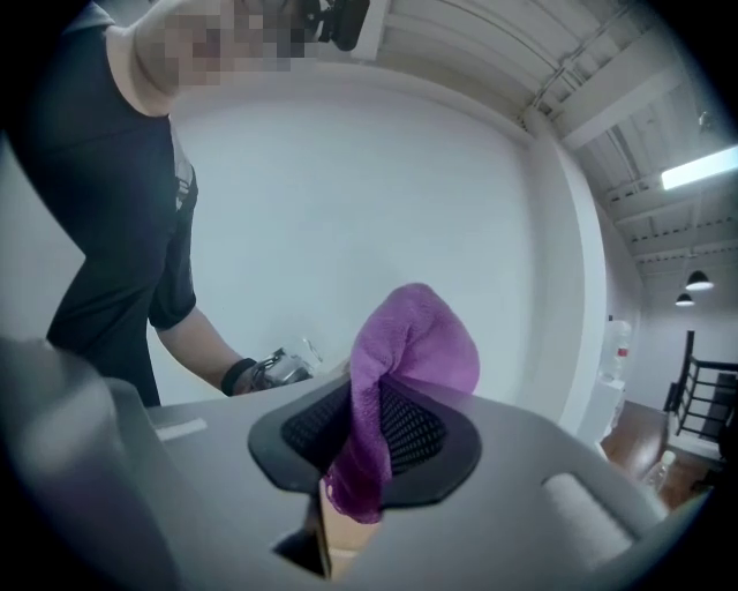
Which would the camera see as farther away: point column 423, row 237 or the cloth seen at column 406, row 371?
Point column 423, row 237
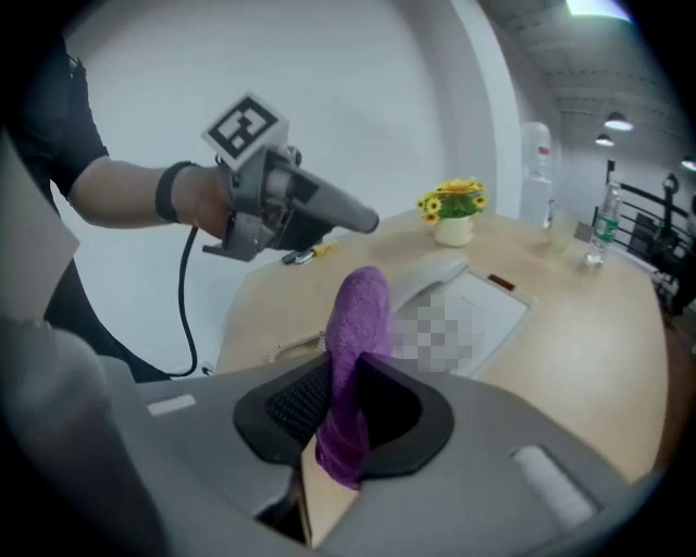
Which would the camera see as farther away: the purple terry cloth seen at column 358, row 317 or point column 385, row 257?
Point column 385, row 257
